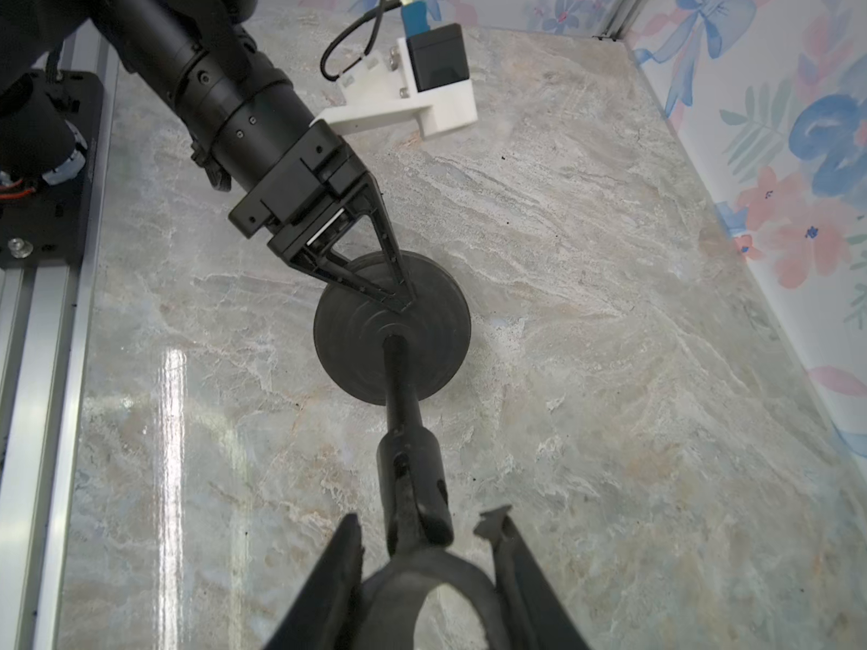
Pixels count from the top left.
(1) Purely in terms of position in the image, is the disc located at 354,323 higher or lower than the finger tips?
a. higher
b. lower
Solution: a. higher
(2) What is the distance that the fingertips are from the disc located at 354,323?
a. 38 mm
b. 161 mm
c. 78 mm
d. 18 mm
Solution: b. 161 mm
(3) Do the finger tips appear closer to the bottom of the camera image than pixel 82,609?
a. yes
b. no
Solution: b. no
